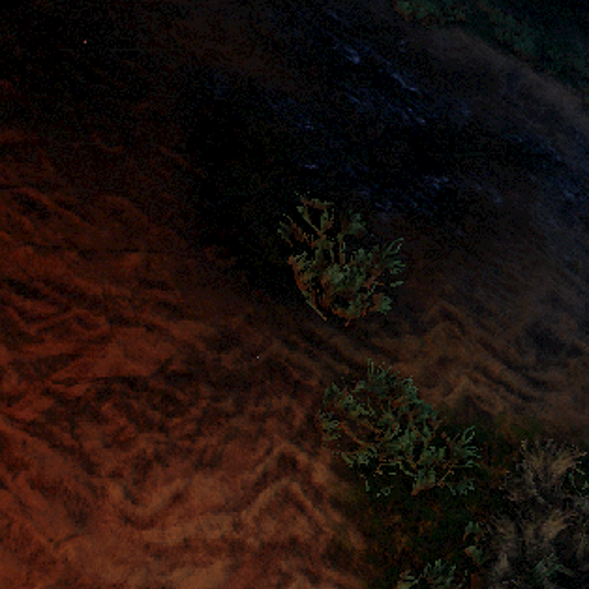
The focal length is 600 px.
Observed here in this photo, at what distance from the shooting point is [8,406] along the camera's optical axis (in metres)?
2.72

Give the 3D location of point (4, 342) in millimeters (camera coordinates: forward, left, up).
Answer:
(2919, 1315, -251)

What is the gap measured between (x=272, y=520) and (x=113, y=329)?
1271mm

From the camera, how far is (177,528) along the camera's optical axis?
260cm

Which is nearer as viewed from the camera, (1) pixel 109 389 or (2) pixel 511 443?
(1) pixel 109 389

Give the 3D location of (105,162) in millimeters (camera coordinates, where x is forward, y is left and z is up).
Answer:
(3987, 1109, 743)

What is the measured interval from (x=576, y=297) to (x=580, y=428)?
1708 mm

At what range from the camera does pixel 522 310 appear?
16.2 feet

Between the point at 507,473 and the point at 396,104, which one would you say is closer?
the point at 507,473

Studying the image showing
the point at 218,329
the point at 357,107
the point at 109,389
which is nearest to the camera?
the point at 109,389

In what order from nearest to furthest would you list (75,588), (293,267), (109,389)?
(75,588) → (109,389) → (293,267)

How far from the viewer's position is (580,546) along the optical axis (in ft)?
9.91

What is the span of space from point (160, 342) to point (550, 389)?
294cm

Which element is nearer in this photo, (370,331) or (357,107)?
(370,331)

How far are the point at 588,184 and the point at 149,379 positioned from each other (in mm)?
6276

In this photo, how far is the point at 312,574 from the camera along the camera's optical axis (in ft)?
8.87

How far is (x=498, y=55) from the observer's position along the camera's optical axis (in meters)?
8.53

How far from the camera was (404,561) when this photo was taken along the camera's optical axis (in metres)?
2.93

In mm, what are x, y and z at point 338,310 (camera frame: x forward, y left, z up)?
(3917, -298, -128)

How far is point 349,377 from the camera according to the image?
12.0 ft

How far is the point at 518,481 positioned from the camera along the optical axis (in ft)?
9.76

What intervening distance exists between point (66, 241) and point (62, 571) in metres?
1.78

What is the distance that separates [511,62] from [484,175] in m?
3.22
